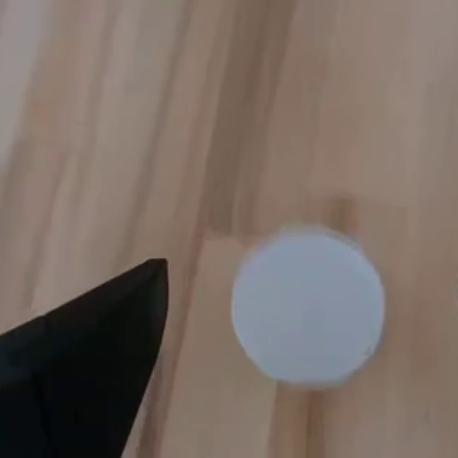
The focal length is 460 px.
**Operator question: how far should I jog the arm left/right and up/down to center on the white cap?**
left by 0.2 cm / down by 1.4 cm

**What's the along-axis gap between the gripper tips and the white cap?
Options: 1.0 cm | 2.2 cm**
2.2 cm

